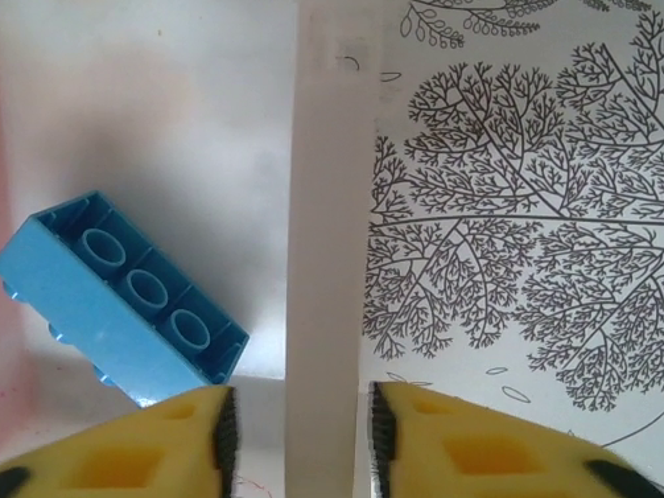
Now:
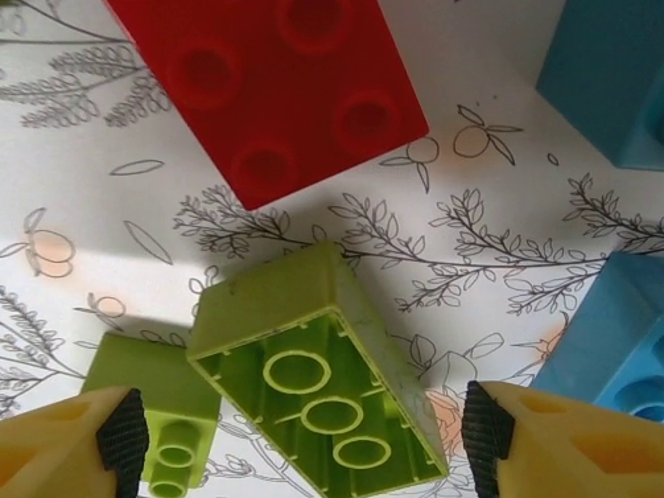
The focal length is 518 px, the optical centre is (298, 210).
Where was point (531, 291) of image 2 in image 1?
out of view
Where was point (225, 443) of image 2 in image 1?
out of view
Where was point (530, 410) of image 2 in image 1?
on the gripper
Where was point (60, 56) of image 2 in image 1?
out of view
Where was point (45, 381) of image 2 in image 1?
out of view
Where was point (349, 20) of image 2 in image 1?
out of view
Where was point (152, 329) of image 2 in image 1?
out of view
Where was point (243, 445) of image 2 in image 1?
out of view
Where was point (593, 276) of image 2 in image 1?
out of view
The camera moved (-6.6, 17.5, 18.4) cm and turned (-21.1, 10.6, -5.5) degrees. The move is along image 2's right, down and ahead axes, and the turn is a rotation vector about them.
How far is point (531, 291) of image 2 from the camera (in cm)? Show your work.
Match in image 1: out of view, so can't triangulate
Estimated depth: about 11.9 cm
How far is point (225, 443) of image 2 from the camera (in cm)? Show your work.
Match in image 1: out of view, so can't triangulate
Estimated depth: about 15.4 cm
